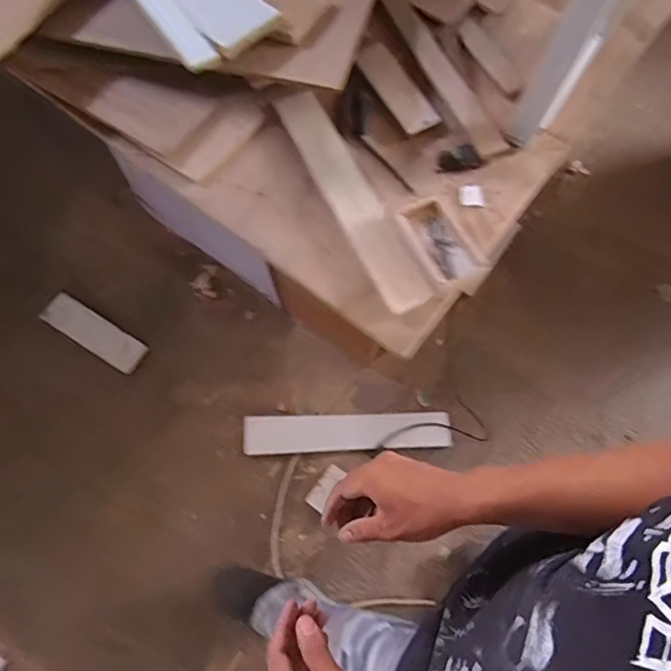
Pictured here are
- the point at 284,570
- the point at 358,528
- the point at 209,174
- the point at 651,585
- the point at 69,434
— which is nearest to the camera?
the point at 651,585

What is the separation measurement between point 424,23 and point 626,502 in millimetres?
832

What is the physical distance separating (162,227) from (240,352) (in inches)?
18.14

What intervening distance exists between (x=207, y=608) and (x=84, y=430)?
58.4 centimetres

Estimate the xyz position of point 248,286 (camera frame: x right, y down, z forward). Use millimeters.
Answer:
(-261, -147, 1514)

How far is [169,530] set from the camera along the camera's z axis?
1.245m

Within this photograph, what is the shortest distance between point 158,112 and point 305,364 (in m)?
0.827

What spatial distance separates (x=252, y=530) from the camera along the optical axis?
1286 mm

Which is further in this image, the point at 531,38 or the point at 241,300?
the point at 241,300

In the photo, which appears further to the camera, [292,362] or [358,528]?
[292,362]

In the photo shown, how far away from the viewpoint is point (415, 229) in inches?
29.35

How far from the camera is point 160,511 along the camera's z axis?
125.9 centimetres

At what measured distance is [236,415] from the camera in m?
1.396

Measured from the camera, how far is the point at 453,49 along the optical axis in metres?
0.864

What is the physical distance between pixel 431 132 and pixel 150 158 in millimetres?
459

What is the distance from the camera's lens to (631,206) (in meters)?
1.721

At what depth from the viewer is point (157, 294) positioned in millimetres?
1498

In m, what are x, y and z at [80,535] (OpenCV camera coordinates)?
(-0.645, 0.505, 1.270)

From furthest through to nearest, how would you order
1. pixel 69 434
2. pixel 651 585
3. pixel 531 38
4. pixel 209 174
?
pixel 69 434, pixel 531 38, pixel 209 174, pixel 651 585

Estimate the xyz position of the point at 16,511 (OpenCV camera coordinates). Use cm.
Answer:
(-83.7, 46.1, 131.8)

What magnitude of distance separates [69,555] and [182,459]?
34.6cm

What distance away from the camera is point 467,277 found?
28.58 inches

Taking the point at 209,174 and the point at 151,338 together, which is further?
the point at 151,338
